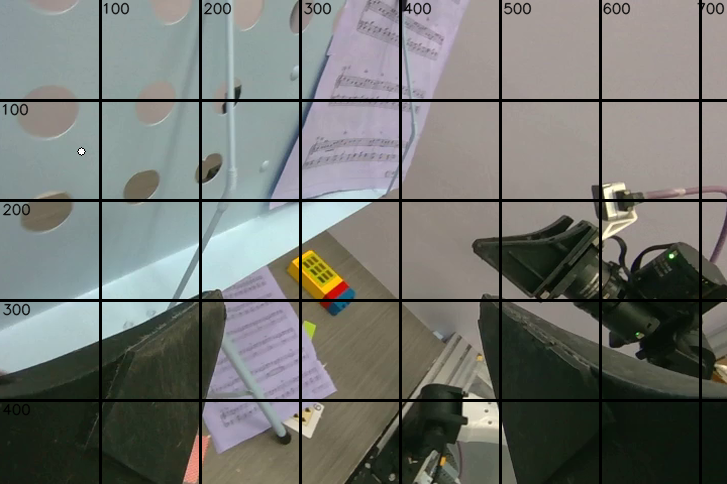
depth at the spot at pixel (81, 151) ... 0.183 m
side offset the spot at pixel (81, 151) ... left: 0.114 m
